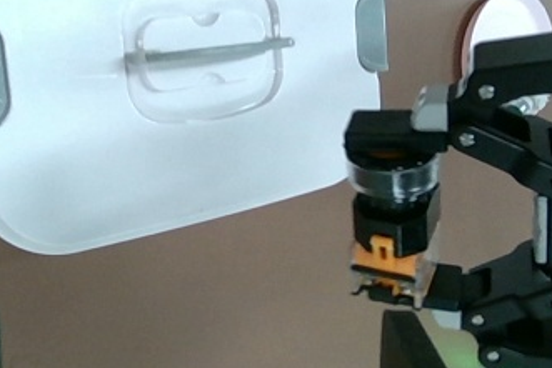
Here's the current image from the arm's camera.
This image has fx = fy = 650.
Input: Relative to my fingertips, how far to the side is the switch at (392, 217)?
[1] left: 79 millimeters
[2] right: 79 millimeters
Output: [2]
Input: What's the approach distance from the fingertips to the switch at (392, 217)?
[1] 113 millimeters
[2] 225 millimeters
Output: [1]
